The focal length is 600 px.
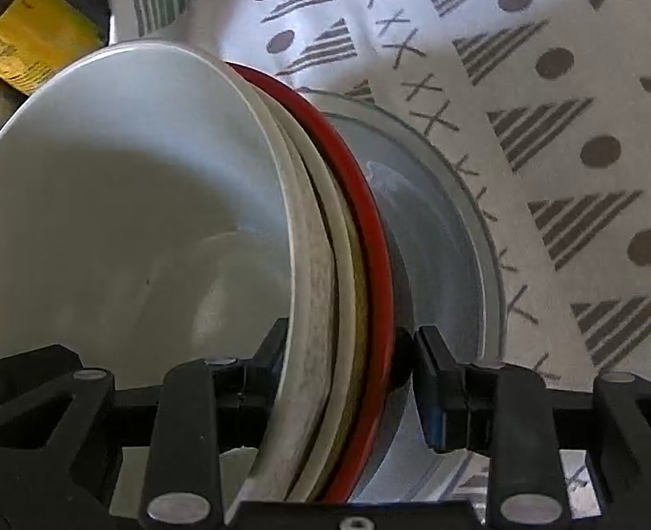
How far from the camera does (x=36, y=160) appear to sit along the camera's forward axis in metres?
0.173

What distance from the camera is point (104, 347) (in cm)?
19.8

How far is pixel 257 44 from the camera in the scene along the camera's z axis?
327 mm

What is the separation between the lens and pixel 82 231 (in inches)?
7.44

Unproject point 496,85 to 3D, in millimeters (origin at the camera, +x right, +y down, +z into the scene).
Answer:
(78, -81, 257)

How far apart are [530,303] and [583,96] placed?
95 mm

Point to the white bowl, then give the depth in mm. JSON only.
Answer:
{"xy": [115, 215], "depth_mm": 190}

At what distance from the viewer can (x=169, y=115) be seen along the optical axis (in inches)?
6.28

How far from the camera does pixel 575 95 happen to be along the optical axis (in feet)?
0.787

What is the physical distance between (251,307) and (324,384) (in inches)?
3.27

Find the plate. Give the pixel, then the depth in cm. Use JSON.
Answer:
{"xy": [443, 224], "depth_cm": 20.9}

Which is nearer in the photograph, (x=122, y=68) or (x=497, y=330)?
(x=122, y=68)

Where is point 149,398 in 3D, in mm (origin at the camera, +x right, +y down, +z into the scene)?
(-29, 22, 95)

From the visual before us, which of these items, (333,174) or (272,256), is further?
(272,256)

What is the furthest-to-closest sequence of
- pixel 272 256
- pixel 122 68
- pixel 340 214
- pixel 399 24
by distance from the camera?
pixel 399 24 → pixel 272 256 → pixel 122 68 → pixel 340 214

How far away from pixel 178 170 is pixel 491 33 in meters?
0.172

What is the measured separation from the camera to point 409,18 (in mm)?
287

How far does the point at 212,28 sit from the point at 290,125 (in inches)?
9.93

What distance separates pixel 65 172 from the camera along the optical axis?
0.177m
